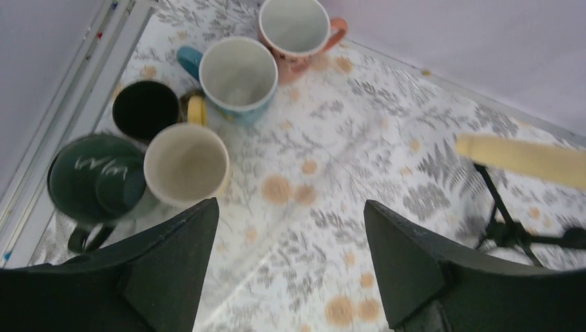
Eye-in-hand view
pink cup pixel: (x=294, y=28)
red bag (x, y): not in this picture
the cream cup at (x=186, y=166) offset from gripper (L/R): left by 121 mm
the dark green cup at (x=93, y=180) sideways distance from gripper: left by 230 mm
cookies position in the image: not found
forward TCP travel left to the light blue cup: 239 mm
